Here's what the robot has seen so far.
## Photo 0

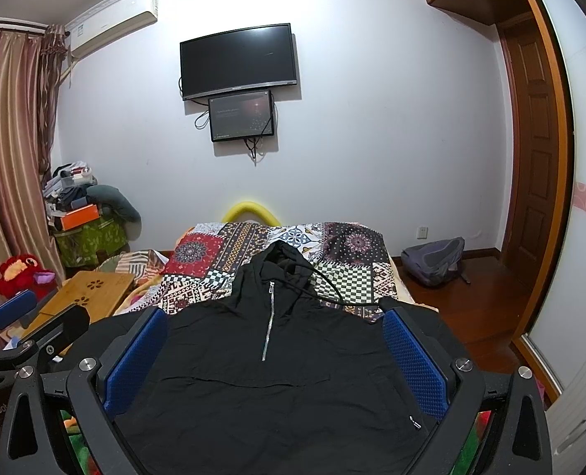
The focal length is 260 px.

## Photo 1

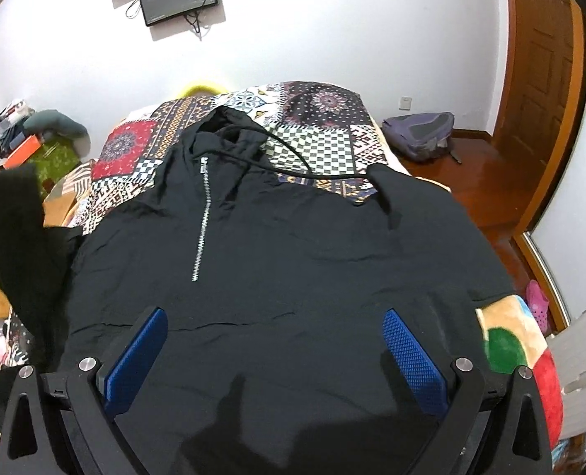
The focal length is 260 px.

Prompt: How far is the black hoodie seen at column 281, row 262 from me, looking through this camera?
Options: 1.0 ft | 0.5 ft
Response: 1.0 ft

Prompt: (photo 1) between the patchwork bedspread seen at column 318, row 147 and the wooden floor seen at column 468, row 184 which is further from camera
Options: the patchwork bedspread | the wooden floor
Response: the wooden floor

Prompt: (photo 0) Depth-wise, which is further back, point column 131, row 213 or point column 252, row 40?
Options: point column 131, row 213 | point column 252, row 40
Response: point column 131, row 213

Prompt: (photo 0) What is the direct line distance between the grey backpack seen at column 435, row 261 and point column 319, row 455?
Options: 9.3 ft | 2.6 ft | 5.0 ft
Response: 5.0 ft

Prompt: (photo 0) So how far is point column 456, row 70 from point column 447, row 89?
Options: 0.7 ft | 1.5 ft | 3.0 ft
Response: 0.7 ft

